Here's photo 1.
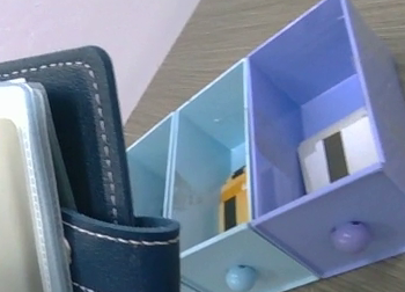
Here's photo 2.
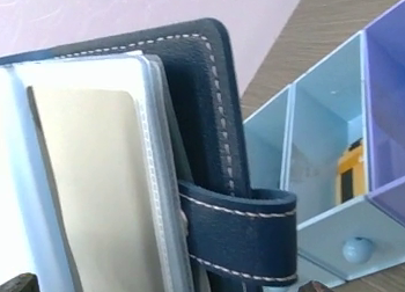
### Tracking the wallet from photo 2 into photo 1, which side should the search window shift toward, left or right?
left

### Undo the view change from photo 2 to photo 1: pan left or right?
left

